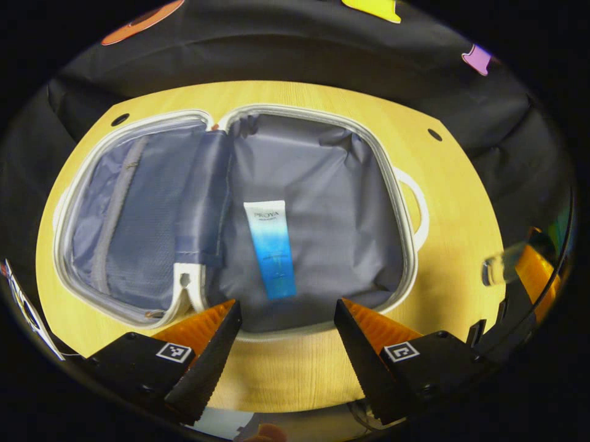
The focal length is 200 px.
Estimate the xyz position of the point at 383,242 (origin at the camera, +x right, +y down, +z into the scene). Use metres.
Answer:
(0.098, 0.027, 0.200)

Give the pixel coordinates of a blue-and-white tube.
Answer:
(271, 248)

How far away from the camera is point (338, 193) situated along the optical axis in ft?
0.812

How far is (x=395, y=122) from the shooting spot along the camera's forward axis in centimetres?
40.9

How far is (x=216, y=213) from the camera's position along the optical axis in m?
0.163

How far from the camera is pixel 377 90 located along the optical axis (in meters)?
0.413

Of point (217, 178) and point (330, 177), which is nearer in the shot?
point (217, 178)

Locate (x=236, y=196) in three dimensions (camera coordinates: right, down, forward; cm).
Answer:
(-7.0, -3.5, 23.0)

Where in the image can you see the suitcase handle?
(424,215)

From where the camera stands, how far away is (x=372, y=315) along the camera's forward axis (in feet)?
0.365

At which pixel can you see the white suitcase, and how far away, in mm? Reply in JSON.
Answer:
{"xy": [330, 215], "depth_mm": 235}

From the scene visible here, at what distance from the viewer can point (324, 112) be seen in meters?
0.225

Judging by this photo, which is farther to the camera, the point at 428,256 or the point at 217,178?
the point at 428,256

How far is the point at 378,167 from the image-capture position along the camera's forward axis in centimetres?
21.5

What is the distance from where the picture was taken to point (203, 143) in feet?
0.579

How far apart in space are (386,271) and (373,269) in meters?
0.018

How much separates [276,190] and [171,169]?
0.138 metres

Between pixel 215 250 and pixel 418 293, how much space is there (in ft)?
0.918

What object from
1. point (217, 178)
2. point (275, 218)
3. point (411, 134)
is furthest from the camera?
point (411, 134)

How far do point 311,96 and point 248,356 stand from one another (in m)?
0.561
